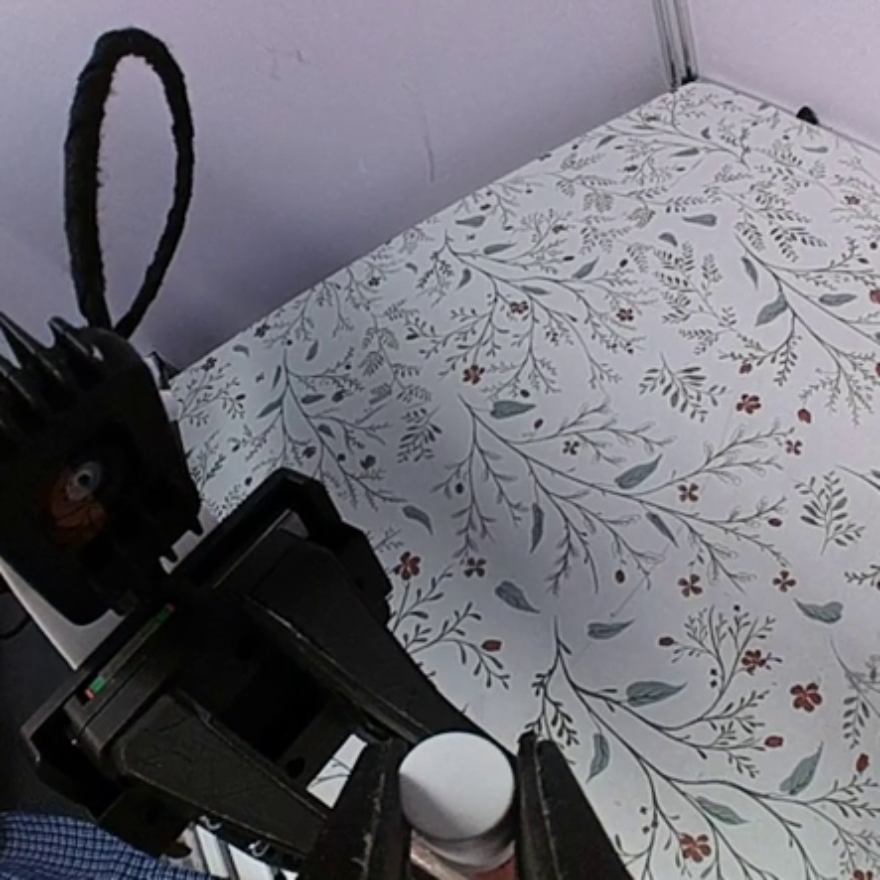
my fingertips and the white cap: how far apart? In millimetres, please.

17

